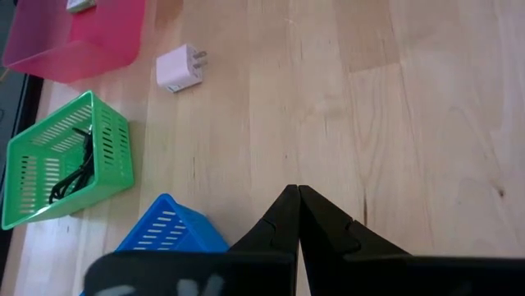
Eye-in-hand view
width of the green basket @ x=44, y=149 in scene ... 0.153 m
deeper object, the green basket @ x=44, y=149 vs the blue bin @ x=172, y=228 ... the green basket
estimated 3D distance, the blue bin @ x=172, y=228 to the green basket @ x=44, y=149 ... 0.242 m
